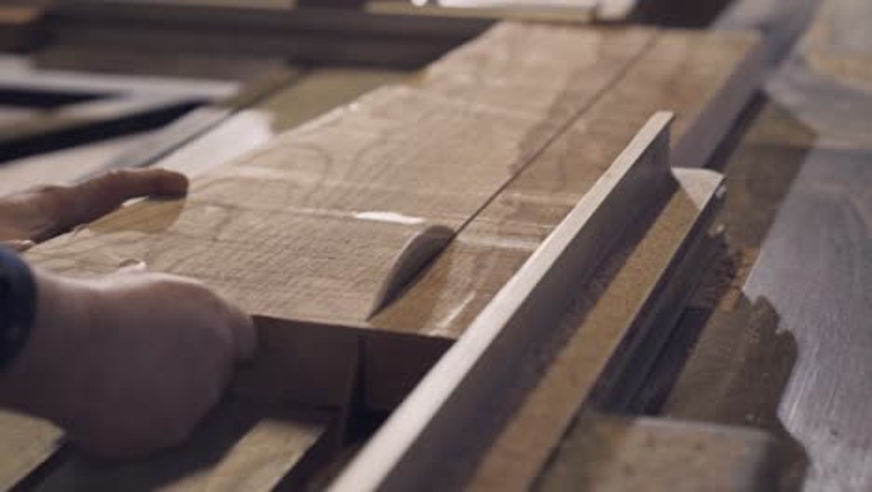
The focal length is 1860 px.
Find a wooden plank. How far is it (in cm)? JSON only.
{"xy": [345, 192], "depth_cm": 132.4}
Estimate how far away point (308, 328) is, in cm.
111.2
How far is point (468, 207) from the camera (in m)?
1.288
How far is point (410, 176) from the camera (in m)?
1.360
